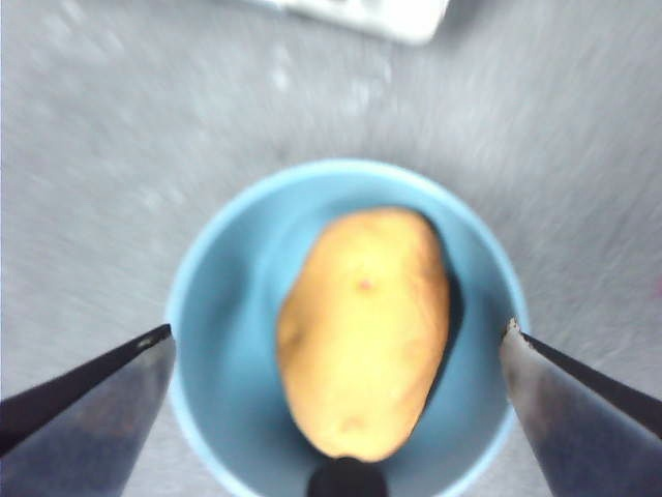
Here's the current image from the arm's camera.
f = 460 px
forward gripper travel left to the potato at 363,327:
2 centimetres
